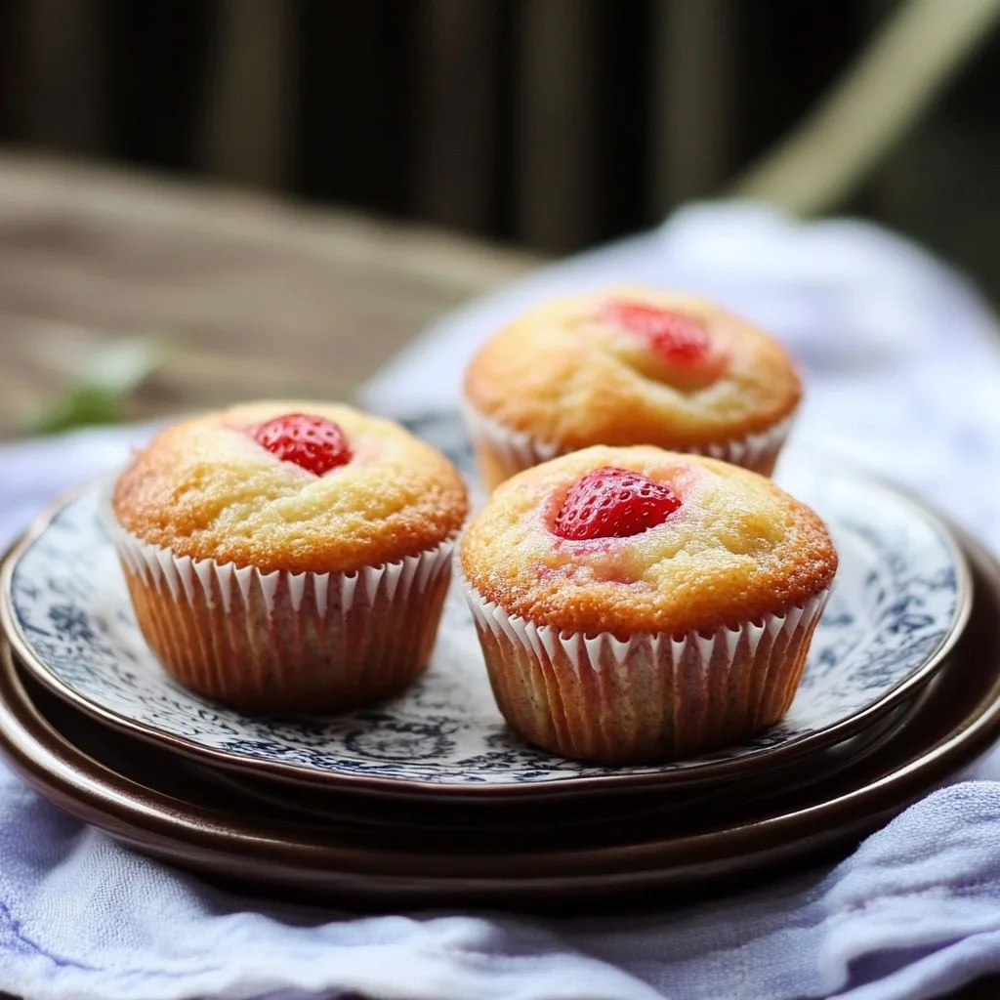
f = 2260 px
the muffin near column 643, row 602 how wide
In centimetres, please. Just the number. 6.8
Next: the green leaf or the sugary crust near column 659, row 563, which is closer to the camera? sugary crust
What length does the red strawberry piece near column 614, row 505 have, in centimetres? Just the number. 2.3
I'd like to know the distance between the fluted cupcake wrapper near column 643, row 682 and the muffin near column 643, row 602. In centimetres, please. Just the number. 1.7
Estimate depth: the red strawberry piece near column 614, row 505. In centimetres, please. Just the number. 43.3
